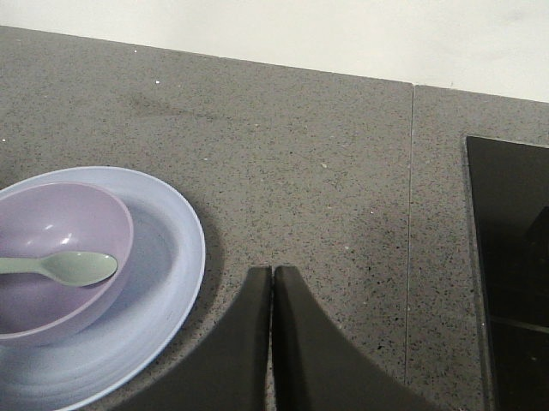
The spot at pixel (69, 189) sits 35.7 cm from the camera.
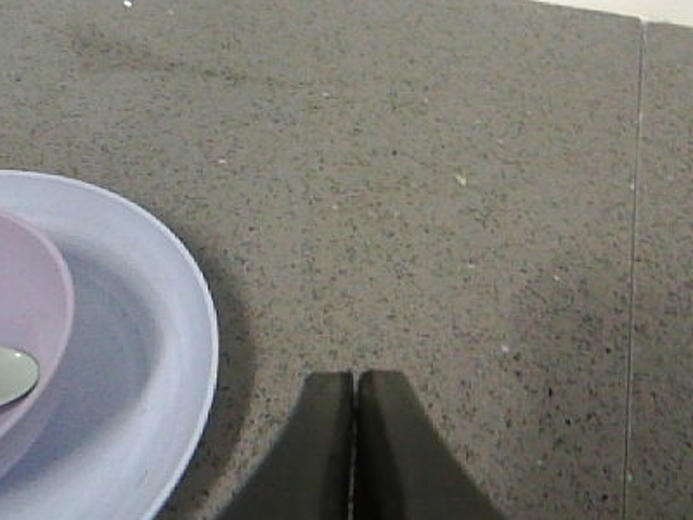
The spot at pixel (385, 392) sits 11.0 cm from the camera.
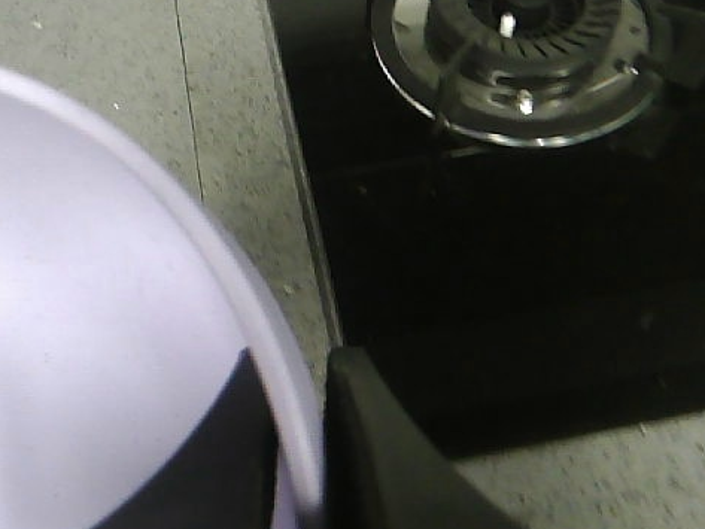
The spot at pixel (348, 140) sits 43.1 cm from the camera.
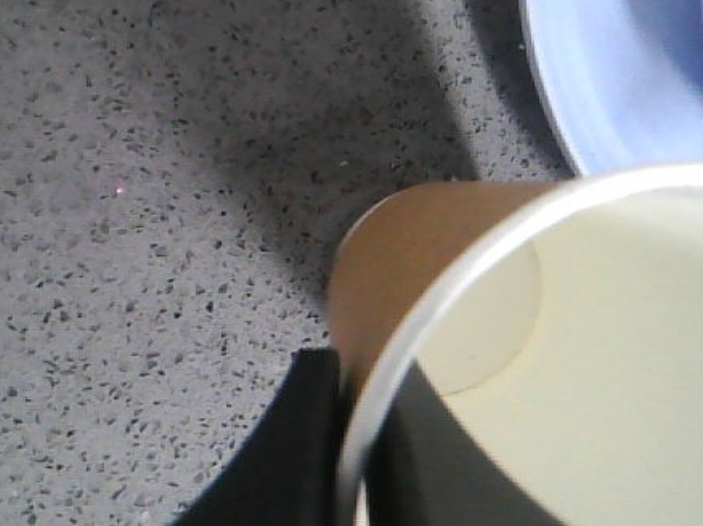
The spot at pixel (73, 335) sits 21.0 cm from the camera.
